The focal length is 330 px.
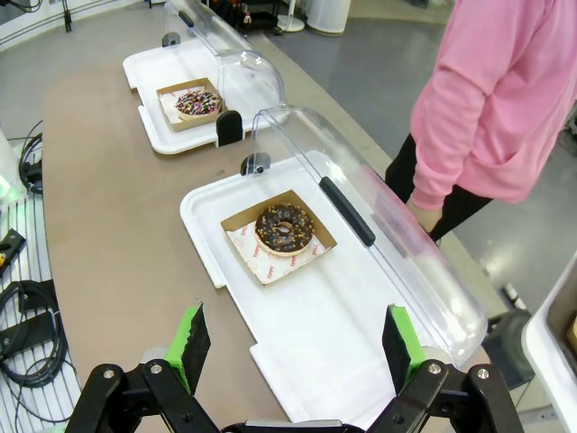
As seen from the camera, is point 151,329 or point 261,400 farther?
point 151,329

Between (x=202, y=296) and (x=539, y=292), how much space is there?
2202 mm

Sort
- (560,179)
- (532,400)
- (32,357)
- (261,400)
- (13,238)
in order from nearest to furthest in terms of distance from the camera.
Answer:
(261,400)
(32,357)
(13,238)
(532,400)
(560,179)

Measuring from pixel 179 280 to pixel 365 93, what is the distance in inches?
97.03

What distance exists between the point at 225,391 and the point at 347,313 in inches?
8.39

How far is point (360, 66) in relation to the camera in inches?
108.60

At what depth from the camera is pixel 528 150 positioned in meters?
0.448

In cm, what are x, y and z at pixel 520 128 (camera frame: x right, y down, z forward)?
(36.6, -15.0, 41.0)

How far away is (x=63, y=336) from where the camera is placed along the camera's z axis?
20.18 inches

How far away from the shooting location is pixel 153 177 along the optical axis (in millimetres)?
580

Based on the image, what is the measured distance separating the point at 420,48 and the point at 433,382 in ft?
13.701

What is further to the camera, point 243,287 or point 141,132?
point 141,132

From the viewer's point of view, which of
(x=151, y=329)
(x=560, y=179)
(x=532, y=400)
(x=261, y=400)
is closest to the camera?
(x=261, y=400)

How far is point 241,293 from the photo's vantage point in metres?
0.473

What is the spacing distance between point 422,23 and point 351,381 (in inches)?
200.97

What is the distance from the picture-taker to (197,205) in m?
0.537

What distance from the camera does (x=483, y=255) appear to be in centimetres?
178.4

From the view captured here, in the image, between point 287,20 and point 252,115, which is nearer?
point 252,115

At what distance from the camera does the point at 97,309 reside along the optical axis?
430mm

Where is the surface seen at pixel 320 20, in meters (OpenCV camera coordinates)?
(0.329, -2.116, 2.947)

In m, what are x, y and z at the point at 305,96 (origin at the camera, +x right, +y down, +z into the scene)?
(0.120, -0.934, 2.294)

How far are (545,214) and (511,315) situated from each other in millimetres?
1646

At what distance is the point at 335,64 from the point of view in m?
2.695
